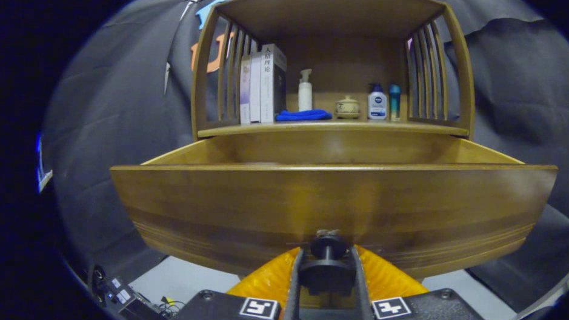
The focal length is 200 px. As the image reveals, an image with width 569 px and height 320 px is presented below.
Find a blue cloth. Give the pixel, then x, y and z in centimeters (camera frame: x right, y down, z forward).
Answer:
[302, 115], at (4.4, -13.6, 50.5)

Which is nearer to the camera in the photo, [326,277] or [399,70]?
[326,277]

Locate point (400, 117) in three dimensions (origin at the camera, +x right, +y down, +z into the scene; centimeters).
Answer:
(37.7, -17.4, 55.7)

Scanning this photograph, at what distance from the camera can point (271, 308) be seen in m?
0.06

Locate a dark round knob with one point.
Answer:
[328, 248]

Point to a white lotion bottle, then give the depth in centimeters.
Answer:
(376, 102), 54.0 centimeters

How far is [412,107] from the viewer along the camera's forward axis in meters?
0.51

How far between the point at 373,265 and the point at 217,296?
0.09 meters

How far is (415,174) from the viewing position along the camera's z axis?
0.11 m

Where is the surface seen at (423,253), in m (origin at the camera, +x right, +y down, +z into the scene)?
(0.115, 0.094, 0.117)

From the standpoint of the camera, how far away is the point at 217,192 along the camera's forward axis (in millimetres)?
143

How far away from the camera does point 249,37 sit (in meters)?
0.51

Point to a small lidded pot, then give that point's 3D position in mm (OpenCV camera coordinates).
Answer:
(347, 107), at (177, -179, 532)

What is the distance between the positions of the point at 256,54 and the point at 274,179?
51.1 cm

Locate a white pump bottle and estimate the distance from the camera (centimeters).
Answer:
[305,91], 58.3 centimeters

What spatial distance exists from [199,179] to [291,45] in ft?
2.17

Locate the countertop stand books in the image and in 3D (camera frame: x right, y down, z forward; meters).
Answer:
[263, 83], at (-0.068, -0.236, 0.495)

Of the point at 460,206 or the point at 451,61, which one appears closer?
the point at 460,206

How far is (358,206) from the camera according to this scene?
0.12 m

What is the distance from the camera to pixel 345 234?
0.13 metres

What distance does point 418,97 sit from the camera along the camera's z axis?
440mm

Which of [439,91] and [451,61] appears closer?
[439,91]

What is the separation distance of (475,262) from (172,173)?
32.9 cm
